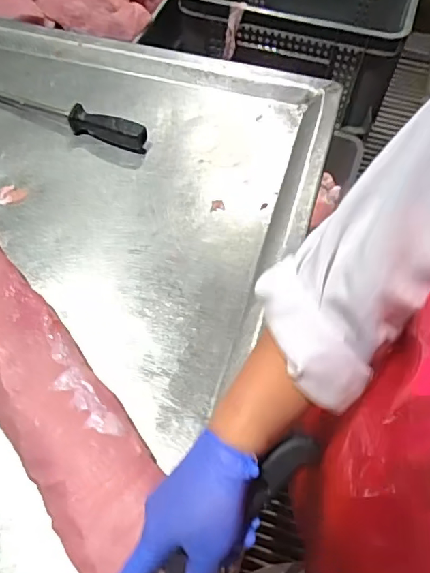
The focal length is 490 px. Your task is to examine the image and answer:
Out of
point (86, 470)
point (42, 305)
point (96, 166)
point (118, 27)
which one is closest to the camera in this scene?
point (86, 470)

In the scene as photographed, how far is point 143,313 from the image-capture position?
60.5 centimetres

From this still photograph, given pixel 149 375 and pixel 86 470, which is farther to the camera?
pixel 149 375

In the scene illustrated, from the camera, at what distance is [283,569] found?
44.74 inches

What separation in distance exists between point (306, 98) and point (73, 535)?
0.684 meters

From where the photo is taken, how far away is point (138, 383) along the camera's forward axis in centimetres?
55.7

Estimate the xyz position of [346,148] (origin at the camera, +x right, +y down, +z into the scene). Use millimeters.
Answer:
(337, -353, 1307)

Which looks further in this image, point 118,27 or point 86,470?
point 118,27

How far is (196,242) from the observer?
2.158ft

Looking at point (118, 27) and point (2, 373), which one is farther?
point (118, 27)

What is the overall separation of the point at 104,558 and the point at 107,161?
0.534 meters

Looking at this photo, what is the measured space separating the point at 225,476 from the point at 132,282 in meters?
0.335

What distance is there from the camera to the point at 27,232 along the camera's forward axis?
661 millimetres

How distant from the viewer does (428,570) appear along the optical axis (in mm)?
267

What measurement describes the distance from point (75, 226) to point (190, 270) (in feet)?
0.564

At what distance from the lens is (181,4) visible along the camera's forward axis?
111.9 centimetres

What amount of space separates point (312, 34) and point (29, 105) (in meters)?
0.669

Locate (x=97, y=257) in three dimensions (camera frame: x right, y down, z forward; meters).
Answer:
(-0.156, -0.037, 0.642)

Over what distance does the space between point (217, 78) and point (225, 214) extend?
259 millimetres

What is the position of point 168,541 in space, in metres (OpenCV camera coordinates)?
(-0.034, 0.188, 0.351)

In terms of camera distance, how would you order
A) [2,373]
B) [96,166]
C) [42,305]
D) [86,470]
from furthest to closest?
[96,166] > [42,305] > [2,373] > [86,470]

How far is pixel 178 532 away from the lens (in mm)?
346

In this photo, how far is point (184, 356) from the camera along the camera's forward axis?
0.575m
